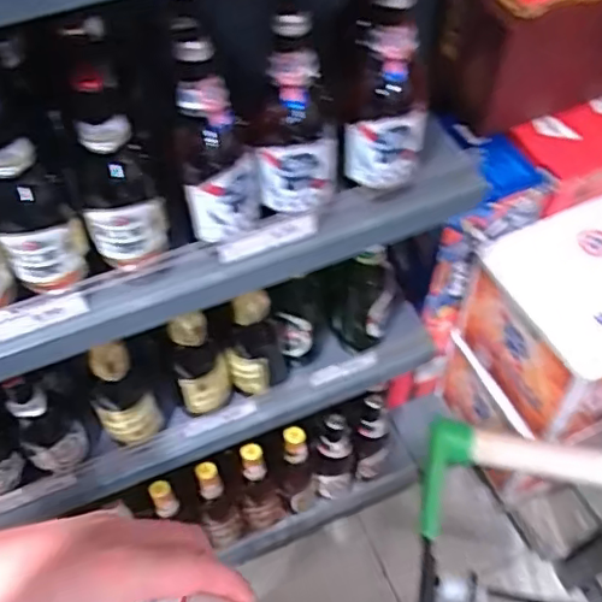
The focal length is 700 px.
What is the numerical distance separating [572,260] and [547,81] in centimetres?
27.2

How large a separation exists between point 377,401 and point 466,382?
10.30 inches

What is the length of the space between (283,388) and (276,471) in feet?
0.797

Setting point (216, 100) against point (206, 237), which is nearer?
point (216, 100)

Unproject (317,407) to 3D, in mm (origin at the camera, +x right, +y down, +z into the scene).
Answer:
(24, 157, 1034)

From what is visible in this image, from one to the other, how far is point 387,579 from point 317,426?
1.732ft

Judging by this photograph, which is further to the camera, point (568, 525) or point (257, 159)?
point (568, 525)

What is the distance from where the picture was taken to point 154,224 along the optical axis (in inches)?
24.74

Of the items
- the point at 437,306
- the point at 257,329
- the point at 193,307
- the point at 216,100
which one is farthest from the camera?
the point at 437,306

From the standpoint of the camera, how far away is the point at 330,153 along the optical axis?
65.7 cm

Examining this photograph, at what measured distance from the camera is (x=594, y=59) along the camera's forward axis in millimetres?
1043

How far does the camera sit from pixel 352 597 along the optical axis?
1.479 m

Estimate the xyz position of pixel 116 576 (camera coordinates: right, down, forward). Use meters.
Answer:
(-0.092, 0.137, 0.352)

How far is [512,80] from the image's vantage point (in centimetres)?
101.6

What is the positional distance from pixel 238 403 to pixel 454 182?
1.451 feet

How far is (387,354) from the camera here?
1035mm

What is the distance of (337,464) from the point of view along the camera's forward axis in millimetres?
1224

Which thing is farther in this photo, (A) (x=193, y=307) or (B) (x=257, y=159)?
(A) (x=193, y=307)

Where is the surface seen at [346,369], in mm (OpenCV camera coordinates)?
(65, 98, 1014)

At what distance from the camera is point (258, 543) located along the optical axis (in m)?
1.314

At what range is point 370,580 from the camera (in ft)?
4.838

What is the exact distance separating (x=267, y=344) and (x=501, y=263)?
380 mm

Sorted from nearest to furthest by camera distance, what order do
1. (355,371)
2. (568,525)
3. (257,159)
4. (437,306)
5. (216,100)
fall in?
(216,100), (257,159), (355,371), (437,306), (568,525)
